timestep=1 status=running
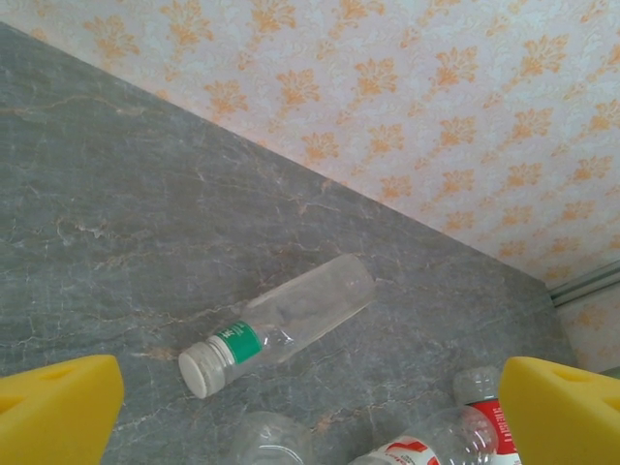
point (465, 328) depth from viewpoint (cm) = 55.9
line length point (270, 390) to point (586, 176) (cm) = 55.4
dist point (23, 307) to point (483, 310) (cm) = 60.2
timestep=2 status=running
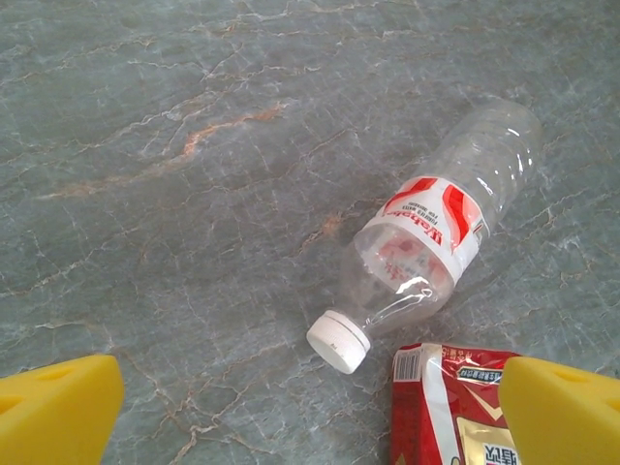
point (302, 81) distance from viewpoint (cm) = 31.1
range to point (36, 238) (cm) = 22.3
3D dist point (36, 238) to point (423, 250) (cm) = 22.3
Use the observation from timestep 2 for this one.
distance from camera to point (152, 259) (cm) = 23.4
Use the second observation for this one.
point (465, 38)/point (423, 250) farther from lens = point (465, 38)
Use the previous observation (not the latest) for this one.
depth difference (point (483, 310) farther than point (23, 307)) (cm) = 33.0
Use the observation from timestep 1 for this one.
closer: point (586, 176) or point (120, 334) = point (120, 334)
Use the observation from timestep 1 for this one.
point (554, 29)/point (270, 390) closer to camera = point (270, 390)
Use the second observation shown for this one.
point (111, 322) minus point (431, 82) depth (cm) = -12.9
